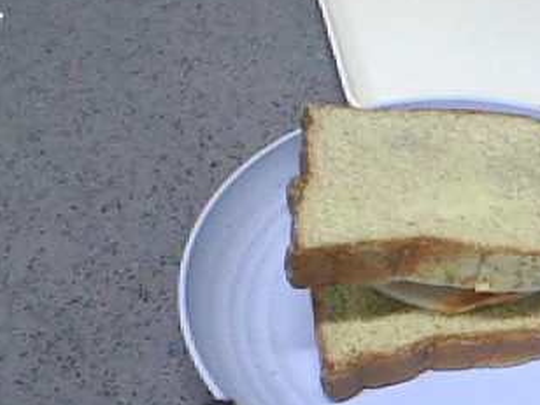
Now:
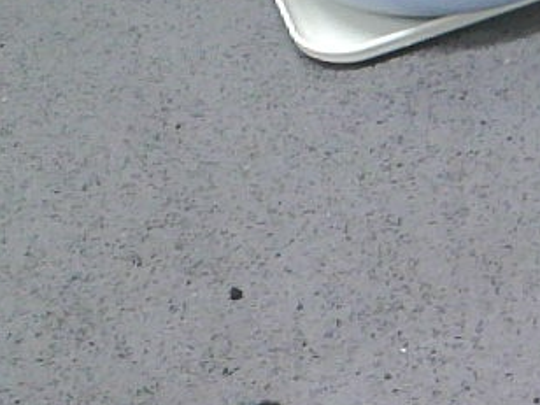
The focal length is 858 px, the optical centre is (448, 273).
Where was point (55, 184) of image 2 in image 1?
[73, 200]
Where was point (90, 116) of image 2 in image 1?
[124, 138]
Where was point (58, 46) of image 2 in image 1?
[106, 63]
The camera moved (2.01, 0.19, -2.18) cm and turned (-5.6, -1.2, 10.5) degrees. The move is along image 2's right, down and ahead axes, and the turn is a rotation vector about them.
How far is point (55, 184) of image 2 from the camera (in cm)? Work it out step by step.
In image 1: (73, 200)
Lens distortion: small
Corrected for the turn = (73, 200) rotated by (5.6, 1.2, -10.5) degrees = (76, 185)
Disparity in x = 76 - 55 = 21 px
Pixels from centre = 76 - 448 = -372 px
Depth = (focal length * move right - pixels from centre * move ahead) / disparity = (858 * 2.01 - (-372) * (-2.18)) / 21 = (1724.58 - 810.96) / 21 = 913.62 / 21 = 43.5 cm
